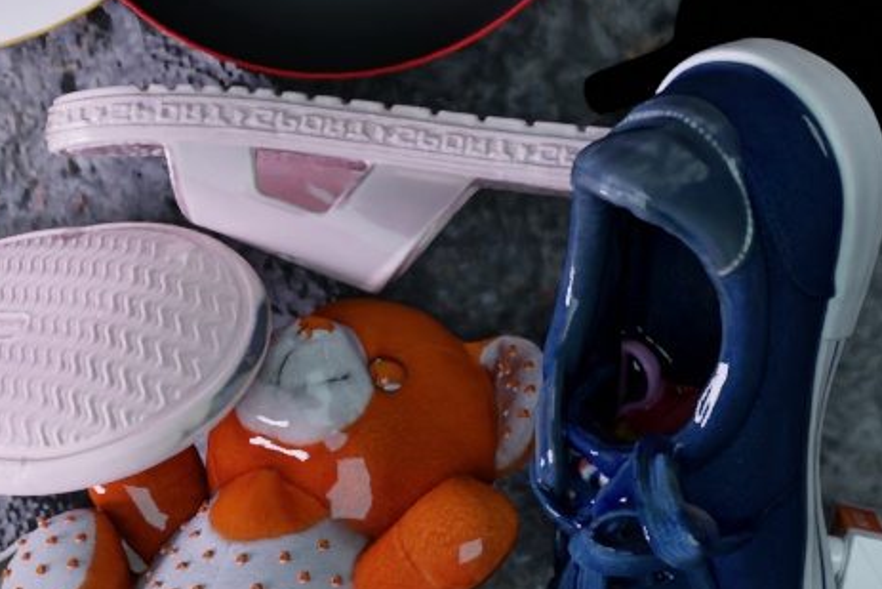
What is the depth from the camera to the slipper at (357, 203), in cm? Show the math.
Opposite edges: (46, 136), (568, 193)
Real size across the view ≈ 18.3 cm
Size in the image = sqrt((568 - 46)^2 + (193 - 136)^2) = 525 px
Focal length ≈ 1750 px
Distance = focal length * real size / size in the image = 1750 * 18.3 / 525 = 61.0 cm
